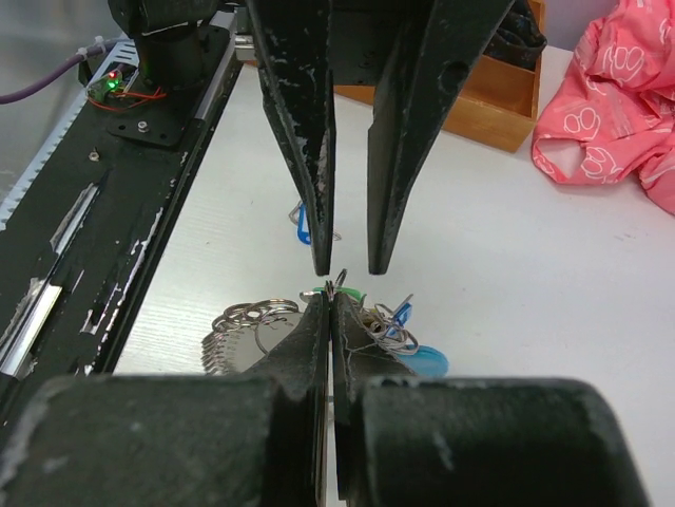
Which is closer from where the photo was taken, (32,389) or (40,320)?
(32,389)

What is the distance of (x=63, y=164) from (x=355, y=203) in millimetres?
271

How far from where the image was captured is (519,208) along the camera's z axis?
0.436 m

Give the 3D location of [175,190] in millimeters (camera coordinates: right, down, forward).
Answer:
(-150, -59, 380)

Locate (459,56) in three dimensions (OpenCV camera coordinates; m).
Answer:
(0.032, -0.053, 0.109)

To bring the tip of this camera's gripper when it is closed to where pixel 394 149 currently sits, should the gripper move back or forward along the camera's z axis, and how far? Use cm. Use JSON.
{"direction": "back", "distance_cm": 2.1}

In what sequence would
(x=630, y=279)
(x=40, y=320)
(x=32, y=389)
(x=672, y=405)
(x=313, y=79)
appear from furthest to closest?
(x=630, y=279), (x=672, y=405), (x=40, y=320), (x=32, y=389), (x=313, y=79)

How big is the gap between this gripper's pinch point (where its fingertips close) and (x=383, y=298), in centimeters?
21.6

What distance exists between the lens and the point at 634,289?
40.7 cm

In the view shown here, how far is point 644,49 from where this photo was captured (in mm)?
478

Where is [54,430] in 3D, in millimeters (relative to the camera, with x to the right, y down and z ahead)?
(-22, 14, 32)

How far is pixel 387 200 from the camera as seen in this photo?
0.459 feet

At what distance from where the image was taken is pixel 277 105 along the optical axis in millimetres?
114

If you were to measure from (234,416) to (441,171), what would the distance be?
0.441 meters

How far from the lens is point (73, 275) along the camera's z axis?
1.067 ft

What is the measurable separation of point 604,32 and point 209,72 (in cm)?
47.4

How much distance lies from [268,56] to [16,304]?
31.3cm

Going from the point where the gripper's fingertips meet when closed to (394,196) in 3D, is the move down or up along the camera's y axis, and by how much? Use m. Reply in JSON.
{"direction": "up", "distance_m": 0.036}

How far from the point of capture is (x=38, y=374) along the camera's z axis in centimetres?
28.7

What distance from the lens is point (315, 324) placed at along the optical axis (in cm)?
11.1

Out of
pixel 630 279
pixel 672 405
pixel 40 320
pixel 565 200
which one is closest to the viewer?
pixel 40 320

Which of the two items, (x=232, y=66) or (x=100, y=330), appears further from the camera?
(x=232, y=66)

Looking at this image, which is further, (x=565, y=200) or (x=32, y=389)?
(x=565, y=200)

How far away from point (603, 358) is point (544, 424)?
0.407 m

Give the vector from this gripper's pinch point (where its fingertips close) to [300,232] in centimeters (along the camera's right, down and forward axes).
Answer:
(-3.2, -3.7, 22.6)

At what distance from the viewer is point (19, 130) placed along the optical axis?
38.6 centimetres
